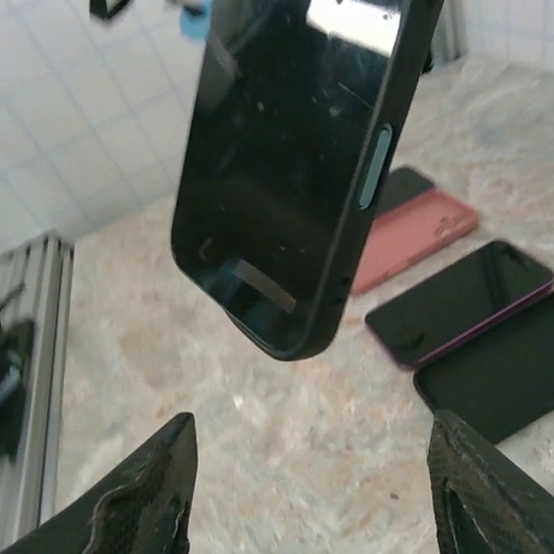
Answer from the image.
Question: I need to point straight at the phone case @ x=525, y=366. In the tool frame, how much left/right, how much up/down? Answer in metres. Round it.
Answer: You'd move 0.15 m to the right and 0.13 m down.

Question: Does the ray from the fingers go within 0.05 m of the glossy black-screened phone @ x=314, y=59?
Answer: no

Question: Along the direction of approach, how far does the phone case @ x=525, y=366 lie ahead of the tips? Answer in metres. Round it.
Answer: That'd be 0.19 m.

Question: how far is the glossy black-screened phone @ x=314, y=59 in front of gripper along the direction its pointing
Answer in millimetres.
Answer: About 46 mm, forward only.

